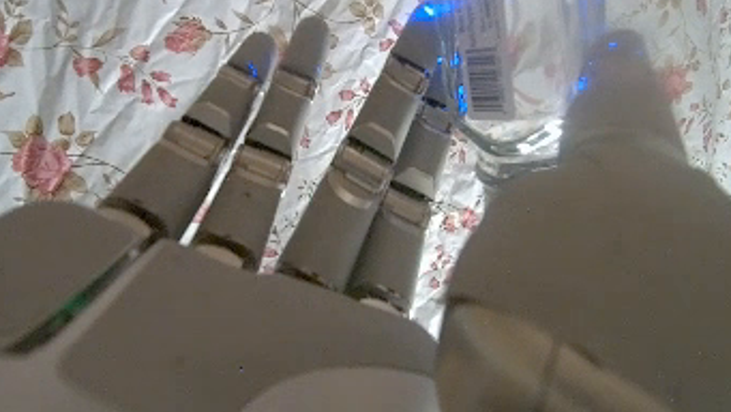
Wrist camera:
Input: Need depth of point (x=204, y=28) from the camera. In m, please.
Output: Its depth is about 0.494 meters.
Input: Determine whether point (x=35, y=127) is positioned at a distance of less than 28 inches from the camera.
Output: yes
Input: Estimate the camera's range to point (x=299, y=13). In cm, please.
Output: 52.5 centimeters, roughly.
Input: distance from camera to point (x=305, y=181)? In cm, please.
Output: Its depth is about 60.3 centimeters.
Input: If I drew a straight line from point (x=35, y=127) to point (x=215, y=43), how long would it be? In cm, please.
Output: Around 19.6 centimeters, point to point.
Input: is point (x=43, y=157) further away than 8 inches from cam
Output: yes
